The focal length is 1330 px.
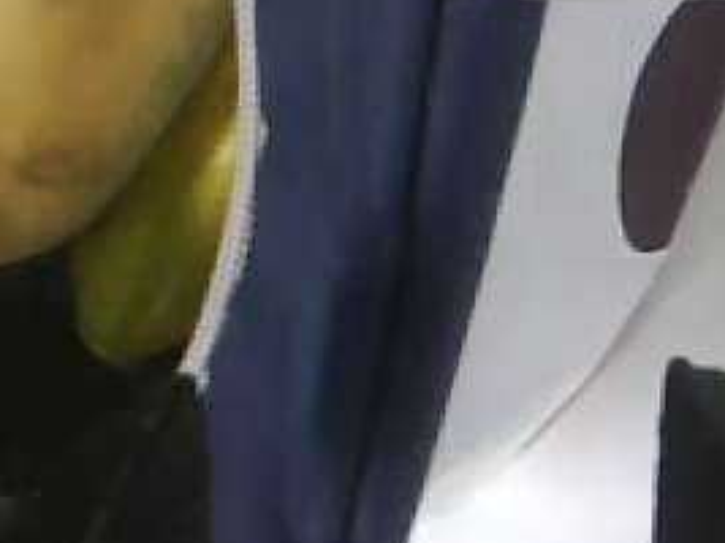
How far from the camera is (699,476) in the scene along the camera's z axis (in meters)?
0.102

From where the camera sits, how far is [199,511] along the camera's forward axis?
0.115m

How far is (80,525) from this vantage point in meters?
0.094

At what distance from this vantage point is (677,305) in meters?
0.296

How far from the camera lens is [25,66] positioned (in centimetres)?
19.5

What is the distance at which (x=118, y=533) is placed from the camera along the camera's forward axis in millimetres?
94

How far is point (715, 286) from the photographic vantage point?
0.291m

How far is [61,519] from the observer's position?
0.095 meters
